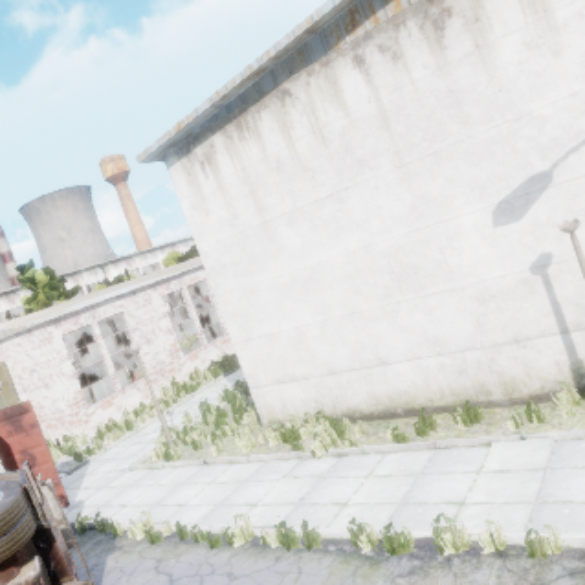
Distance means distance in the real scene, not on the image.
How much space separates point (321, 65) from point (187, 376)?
18.3 m

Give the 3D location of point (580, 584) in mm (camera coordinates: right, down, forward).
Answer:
(3072, 3230, 7173)

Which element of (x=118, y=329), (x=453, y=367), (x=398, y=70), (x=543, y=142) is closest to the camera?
(x=543, y=142)

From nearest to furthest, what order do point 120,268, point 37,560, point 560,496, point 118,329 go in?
point 37,560
point 560,496
point 118,329
point 120,268

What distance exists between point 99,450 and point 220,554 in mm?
11326

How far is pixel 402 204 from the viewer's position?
12.8 metres

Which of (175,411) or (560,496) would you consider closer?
(560,496)

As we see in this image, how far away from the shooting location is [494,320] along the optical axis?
1254 cm

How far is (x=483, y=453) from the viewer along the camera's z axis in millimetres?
11045

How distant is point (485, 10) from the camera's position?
1126cm

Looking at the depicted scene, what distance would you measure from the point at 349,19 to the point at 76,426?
57.4 feet

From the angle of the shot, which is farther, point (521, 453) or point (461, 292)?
point (461, 292)

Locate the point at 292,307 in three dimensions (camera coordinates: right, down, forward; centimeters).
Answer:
(-12, 36, 1461)

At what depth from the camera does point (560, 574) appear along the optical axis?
7.40 m

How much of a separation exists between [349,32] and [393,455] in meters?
8.51

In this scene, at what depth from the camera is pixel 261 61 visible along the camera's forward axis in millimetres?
12732

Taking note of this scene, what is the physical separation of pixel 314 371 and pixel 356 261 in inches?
119

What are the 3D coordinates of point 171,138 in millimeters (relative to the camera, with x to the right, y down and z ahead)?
(-3091, -3848, 14406)

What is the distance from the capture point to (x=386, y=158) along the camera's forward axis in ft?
41.6

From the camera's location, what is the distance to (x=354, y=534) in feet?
29.8

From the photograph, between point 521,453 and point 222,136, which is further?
point 222,136

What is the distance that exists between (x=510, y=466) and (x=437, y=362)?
131 inches

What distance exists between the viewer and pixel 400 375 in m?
13.8
